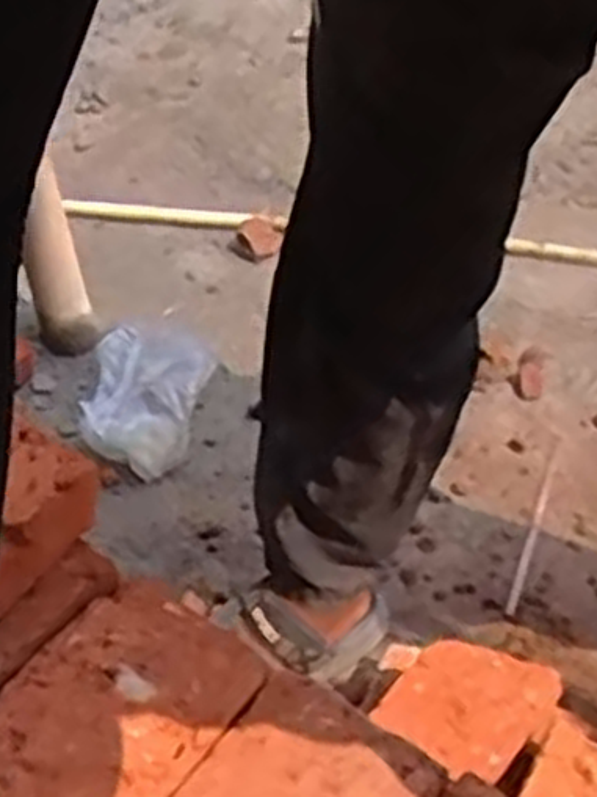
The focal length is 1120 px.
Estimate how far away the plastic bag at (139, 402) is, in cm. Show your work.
Edge pixels: (187, 332), (137, 477)
True size ≈ 19.0 cm
Size in the image = sqrt((187 - 137)^2 + (477 - 332)^2) = 153 px
Depth = focal length * true size / size in the image = 1120 * 19.0 / 153 = 139.1 cm
